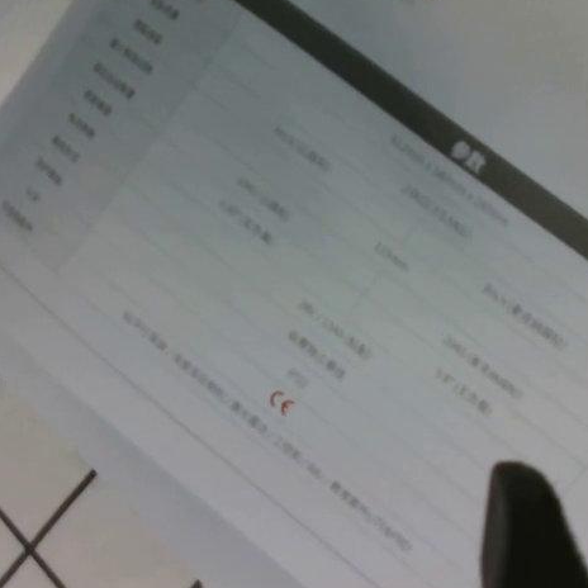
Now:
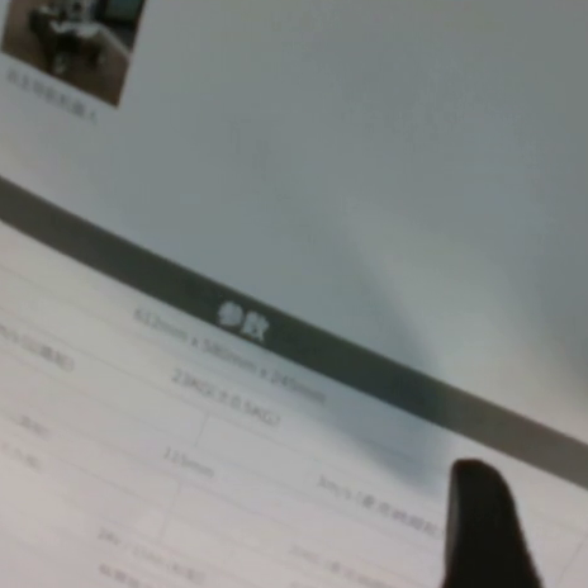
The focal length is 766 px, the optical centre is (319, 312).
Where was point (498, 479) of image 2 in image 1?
on the gripper
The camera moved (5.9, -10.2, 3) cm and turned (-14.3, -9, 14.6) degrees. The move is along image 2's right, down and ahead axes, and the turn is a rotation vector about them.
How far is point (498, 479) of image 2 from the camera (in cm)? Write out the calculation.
Match in image 1: it moves with the camera, so can't triangulate
Estimated depth ≈ 10.8 cm
